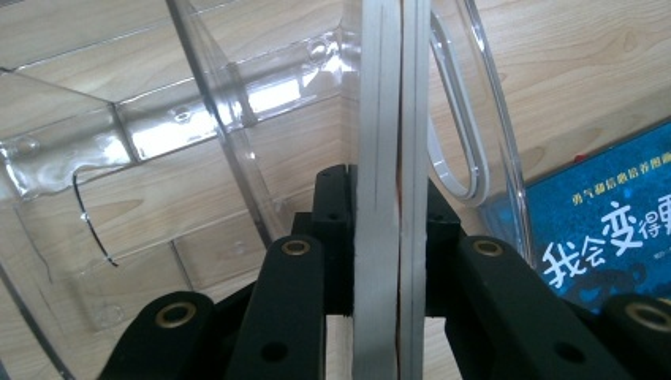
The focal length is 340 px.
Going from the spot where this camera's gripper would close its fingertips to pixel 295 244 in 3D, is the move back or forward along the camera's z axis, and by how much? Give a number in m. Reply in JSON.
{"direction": "back", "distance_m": 0.033}

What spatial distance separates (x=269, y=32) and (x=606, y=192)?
0.261 m

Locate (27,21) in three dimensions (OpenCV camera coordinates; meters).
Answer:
(-0.191, -0.105, 0.213)

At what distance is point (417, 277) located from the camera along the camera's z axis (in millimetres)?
73

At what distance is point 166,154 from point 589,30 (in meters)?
0.322

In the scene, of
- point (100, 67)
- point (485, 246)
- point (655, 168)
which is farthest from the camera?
point (655, 168)

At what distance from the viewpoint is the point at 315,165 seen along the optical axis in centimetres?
24.4

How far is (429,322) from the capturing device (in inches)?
10.61

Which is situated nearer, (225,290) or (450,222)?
(450,222)

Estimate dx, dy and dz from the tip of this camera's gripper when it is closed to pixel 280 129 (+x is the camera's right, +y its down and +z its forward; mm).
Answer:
(-48, -44, 127)

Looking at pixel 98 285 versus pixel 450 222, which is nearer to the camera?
pixel 450 222

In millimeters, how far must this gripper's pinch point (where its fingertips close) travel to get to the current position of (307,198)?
137

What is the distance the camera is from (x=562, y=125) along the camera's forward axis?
0.265m

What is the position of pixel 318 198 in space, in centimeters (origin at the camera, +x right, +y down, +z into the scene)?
(-0.5, 0.2, 9.5)

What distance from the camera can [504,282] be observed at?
0.064 m

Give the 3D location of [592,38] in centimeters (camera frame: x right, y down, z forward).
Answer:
(19.6, -11.5, 25.9)

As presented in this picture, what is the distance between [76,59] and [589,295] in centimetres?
39.0

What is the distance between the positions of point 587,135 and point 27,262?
41.8 cm

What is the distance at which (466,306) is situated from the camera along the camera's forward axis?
7.4 centimetres

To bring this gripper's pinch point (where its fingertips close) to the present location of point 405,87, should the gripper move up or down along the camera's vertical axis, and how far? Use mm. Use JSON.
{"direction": "up", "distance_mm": 23}

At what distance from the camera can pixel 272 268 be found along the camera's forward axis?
6.9cm

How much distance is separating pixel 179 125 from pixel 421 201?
0.673ft

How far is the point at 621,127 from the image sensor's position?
0.271 meters

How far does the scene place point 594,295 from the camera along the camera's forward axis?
25.2cm

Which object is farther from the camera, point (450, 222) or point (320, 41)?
point (320, 41)

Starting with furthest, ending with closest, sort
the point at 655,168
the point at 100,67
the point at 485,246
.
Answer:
the point at 655,168 > the point at 100,67 > the point at 485,246

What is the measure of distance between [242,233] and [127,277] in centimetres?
8.5
